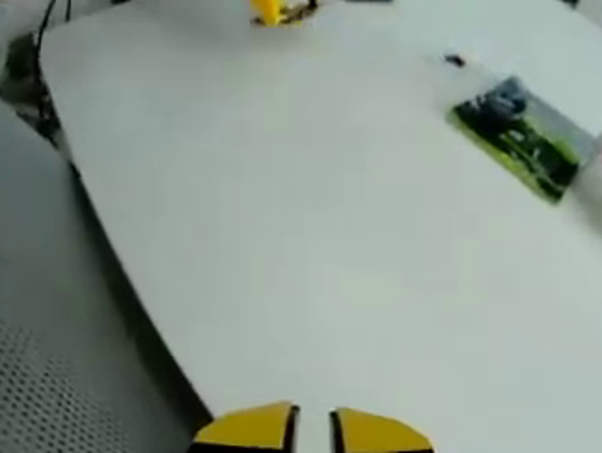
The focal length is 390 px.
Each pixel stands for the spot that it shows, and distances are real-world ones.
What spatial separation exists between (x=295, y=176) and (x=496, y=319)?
0.146 metres

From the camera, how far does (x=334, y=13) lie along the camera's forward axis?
0.400 metres

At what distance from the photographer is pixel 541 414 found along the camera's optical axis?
0.539ft

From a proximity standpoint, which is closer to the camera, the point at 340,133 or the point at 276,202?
the point at 276,202

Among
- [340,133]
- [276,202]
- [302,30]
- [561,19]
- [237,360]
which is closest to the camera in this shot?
[237,360]

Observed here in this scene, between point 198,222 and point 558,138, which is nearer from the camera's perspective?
point 198,222

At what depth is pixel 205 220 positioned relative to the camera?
21.3 cm

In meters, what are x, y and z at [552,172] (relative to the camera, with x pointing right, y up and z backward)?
(0.208, 0.045, -0.277)

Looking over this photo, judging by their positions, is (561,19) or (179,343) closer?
(179,343)

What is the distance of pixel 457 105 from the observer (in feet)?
1.042

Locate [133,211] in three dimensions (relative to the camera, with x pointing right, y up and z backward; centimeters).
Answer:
(-9.6, 0.8, -21.1)

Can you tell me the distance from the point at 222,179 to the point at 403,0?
411 mm

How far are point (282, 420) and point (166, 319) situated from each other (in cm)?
10.6

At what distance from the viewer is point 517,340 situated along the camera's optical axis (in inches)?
7.49

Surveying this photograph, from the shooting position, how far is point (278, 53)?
0.330 meters

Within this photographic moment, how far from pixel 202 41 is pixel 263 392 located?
12.04 inches

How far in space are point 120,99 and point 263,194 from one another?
0.147 metres

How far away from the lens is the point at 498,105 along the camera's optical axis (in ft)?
1.050

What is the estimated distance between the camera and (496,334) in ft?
0.627

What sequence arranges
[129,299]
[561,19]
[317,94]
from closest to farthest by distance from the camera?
1. [129,299]
2. [317,94]
3. [561,19]

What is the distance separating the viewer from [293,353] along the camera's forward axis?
176 mm

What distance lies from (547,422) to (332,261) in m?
0.150

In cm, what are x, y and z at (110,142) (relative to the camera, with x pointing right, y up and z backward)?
(-12.9, 5.7, -24.1)
